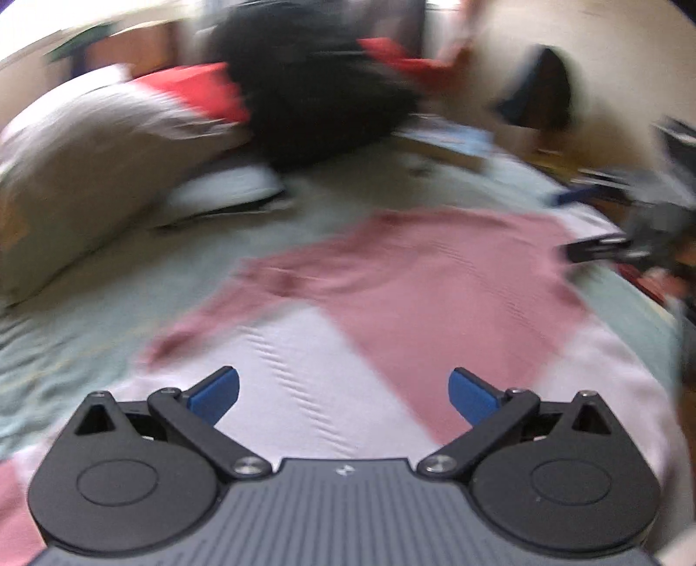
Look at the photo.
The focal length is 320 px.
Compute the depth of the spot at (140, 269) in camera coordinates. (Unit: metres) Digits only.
0.338
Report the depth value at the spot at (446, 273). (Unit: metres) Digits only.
0.347
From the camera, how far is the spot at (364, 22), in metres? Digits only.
1.419
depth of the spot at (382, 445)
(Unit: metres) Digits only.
0.215
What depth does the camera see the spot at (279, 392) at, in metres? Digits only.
0.240
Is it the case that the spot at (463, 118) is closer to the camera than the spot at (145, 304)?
No
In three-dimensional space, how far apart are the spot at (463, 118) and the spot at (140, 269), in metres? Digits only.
2.044
